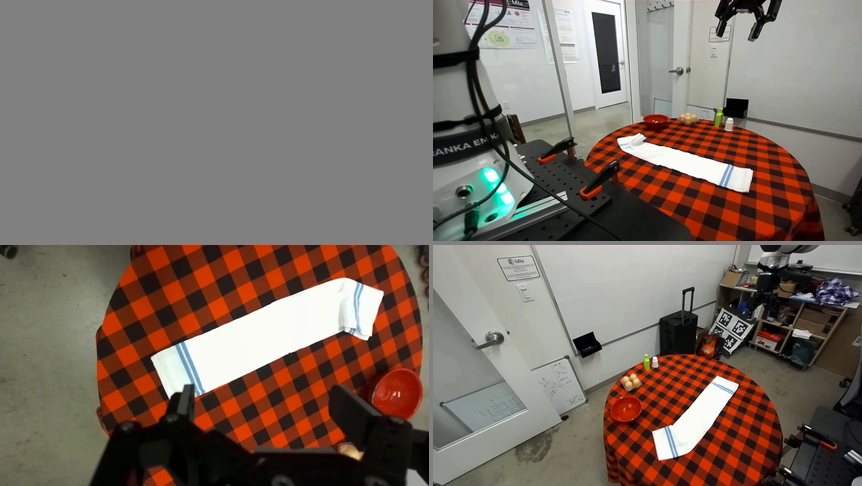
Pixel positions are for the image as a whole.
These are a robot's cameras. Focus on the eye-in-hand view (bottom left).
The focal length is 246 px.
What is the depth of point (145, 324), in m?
0.569
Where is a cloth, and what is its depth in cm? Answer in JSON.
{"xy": [261, 335], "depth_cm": 62.0}
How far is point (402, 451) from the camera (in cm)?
8.9
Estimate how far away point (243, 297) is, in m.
0.598
